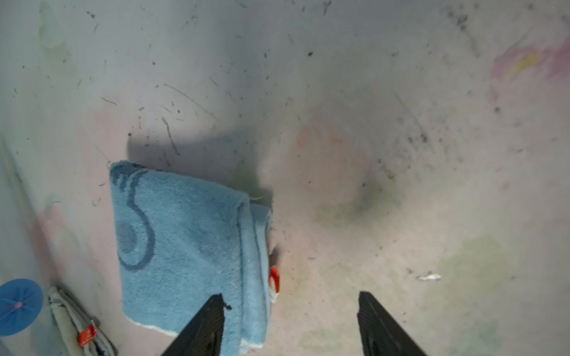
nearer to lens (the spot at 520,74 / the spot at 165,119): The spot at 520,74
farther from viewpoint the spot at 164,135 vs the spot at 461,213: The spot at 164,135
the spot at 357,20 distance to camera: 104 mm
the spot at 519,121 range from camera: 91 mm
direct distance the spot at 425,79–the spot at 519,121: 42 mm
